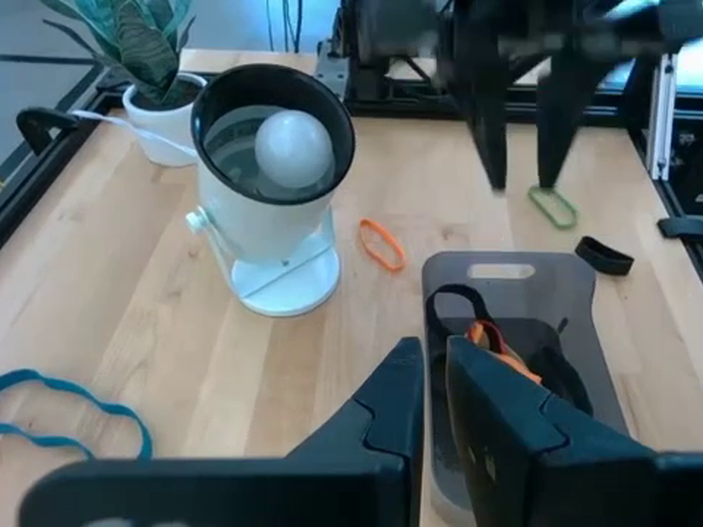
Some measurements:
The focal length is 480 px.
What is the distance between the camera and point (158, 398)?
15.5 in
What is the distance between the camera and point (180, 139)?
22.4 in
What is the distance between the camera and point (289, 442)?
14.4 in
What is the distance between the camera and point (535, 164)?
23.1 in
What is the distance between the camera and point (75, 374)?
16.2 in
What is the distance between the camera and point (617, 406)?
12.5 in
